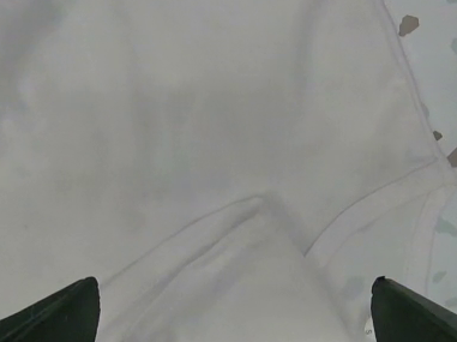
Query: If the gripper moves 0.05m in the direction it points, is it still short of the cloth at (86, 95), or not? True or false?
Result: true
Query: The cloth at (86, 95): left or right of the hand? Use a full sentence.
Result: With respect to the fingers, the cloth at (86, 95) is located on the left.
